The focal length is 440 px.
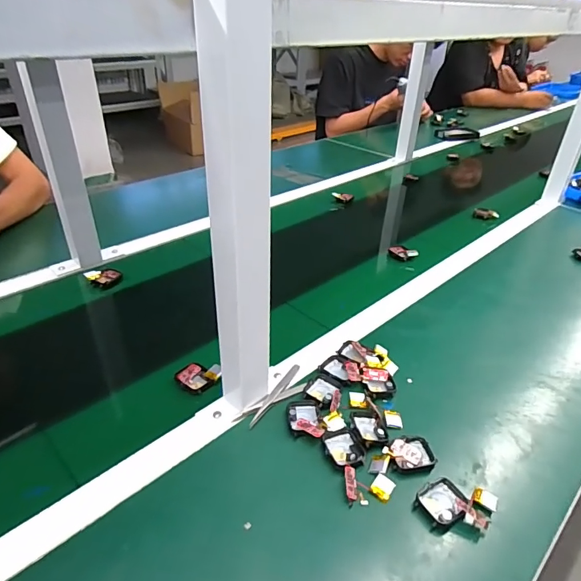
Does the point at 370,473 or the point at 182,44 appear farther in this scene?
the point at 370,473

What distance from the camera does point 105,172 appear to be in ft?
8.383

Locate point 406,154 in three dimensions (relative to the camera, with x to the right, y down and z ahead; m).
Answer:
(0.337, -0.392, 1.269)

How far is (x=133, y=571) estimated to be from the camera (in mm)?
355

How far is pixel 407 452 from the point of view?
448mm

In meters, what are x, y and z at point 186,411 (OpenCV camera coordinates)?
(-0.118, 0.139, 0.497)

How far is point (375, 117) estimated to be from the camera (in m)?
1.617

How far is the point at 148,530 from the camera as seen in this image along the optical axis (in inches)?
14.92

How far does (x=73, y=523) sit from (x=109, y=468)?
0.056 meters

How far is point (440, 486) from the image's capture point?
42.3 cm

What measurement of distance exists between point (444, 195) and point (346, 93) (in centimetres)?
103.3

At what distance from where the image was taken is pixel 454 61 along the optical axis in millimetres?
1976

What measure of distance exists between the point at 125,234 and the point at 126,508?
5.173ft

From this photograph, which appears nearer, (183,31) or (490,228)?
(183,31)

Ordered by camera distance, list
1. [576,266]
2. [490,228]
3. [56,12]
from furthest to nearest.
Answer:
[490,228], [576,266], [56,12]

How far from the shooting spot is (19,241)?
2.972ft

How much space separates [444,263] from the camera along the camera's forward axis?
79.2 centimetres

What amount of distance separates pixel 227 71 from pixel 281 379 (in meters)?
0.358

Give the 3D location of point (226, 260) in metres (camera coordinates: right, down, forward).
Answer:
(-0.059, -0.027, 0.399)

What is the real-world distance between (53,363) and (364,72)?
4.824ft

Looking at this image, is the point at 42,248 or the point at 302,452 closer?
the point at 302,452

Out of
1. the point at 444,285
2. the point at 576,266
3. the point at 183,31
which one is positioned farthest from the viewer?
the point at 576,266
